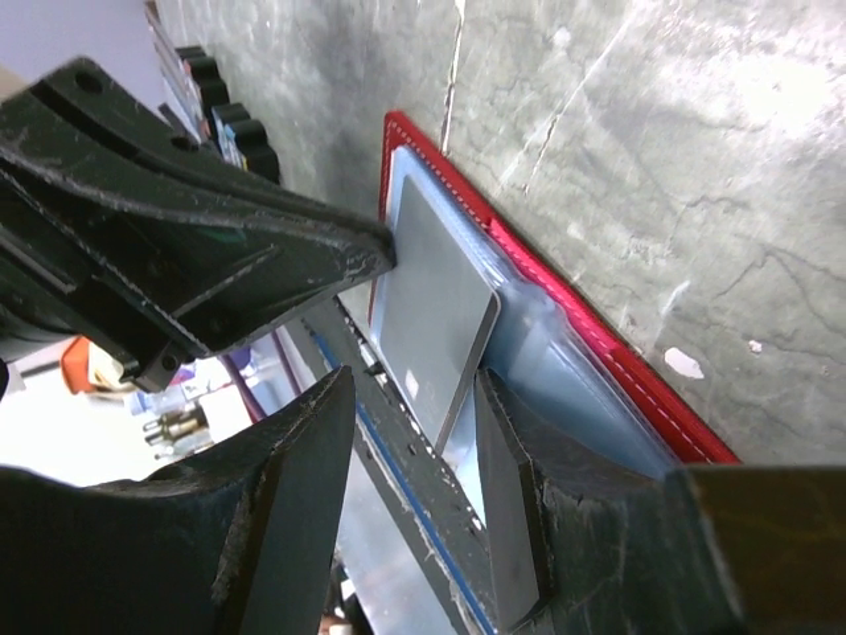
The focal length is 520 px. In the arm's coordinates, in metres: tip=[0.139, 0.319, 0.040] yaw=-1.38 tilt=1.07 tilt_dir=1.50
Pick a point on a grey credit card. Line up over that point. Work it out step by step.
Grey credit card: pixel (436, 307)
Spot straight below the gripper: (456, 363)
Error right in the picture ≈ -0.014 m
Error up in the picture ≈ 0.012 m
Picture right, in the arm's axes = (cos(yaw), sin(yaw)) = (cos(-1.38), sin(-1.38)) = (0.190, -0.982)
Picture up, in the arm's axes = (-sin(yaw), cos(yaw)) = (0.982, 0.190)
Move = error right × picture right + error up × picture up = -0.014 × (0.190, -0.982) + 0.012 × (0.982, 0.190) = (0.009, 0.016) m
New position = tip + move = (0.139, 0.319) + (0.009, 0.016) = (0.148, 0.335) m
Length of the move = √(0.009² + 0.016²) = 0.018 m
Lined up to begin with (within 0.02 m)? 0.018 < 0.02, so yes
